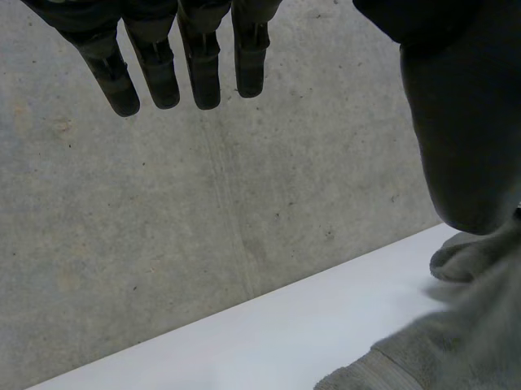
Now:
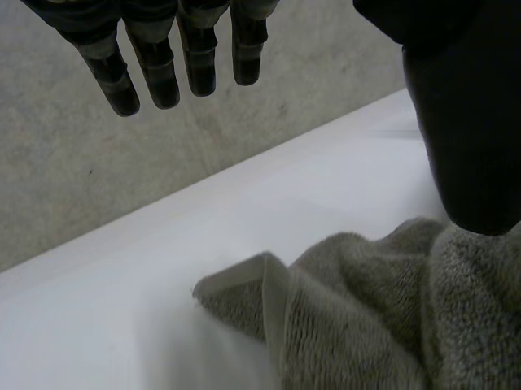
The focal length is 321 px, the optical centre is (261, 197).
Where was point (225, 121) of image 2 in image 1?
[272, 245]
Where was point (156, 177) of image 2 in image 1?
[197, 297]
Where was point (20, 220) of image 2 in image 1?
[59, 333]
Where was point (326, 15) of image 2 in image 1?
[375, 149]
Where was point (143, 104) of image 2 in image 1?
[196, 226]
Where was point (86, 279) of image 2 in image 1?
out of view
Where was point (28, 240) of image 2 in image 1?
[61, 355]
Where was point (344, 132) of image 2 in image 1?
[394, 266]
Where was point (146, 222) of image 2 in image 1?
[180, 352]
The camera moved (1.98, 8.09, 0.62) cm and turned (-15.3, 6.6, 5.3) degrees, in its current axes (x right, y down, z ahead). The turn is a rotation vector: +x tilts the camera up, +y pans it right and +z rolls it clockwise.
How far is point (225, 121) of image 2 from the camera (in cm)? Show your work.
Same point in image 1: (272, 245)
Lens distortion: small
With the camera's turn undone = (272, 245) rotated by (15.3, -6.6, -5.3) degrees = (235, 159)
Disparity in y = 159 - 121 = 38 px
Pixels from centre = 159 - 197 = -38 px
Depth = (focal length * move down - pixels from centre * move ahead) / disparity = (321 * 8.09 - (-38) * 0.62) / 38 = (2596.89 - (-23.56)) / 38 = 2620.45 / 38 = 69.0 cm
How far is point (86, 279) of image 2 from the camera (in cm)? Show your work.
Same point in image 1: out of view, so can't triangulate
Depth: about 39.6 cm
